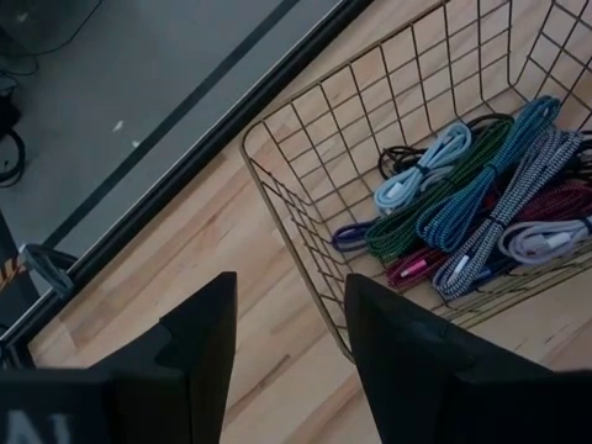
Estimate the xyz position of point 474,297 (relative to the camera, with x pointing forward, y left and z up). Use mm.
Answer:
(359, -154, -66)

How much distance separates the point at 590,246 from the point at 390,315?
344 millimetres

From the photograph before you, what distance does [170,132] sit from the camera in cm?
170.3

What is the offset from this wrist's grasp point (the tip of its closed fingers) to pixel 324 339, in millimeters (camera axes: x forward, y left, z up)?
(273, -27, -92)

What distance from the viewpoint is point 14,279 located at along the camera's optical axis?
1.689 meters

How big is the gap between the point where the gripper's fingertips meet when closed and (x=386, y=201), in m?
0.273

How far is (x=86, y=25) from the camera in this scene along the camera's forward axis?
7.274 ft

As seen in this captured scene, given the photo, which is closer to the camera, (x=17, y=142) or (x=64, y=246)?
(x=64, y=246)

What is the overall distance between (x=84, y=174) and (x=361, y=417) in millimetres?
1821

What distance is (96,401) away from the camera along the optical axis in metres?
0.032

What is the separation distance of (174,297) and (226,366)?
38.1 cm

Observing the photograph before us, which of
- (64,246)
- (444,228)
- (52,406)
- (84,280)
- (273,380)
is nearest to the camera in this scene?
(52,406)

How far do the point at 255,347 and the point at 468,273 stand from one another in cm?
20.8

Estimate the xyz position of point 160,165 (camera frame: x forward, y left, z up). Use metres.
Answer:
(1.653, 0.575, 0.239)

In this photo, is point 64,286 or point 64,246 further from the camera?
point 64,246

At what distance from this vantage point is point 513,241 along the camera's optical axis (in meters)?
0.338

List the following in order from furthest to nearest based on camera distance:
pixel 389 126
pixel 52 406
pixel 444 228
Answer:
pixel 389 126 > pixel 444 228 > pixel 52 406

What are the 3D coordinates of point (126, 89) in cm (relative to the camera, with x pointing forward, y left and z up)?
(190.5, 84.0, 65.6)

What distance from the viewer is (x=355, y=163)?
1.442 ft

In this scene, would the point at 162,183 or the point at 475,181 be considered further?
the point at 162,183

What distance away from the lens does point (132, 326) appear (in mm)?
447

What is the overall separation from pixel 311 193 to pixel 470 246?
171 millimetres

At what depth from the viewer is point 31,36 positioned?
2.363m

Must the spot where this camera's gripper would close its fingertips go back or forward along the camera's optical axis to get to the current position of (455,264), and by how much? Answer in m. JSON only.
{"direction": "forward", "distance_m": 0.228}

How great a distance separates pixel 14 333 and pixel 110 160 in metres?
1.442

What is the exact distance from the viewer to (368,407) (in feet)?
1.155

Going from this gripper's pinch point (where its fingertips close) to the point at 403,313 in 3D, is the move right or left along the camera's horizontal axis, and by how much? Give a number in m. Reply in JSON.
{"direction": "right", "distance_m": 0.021}
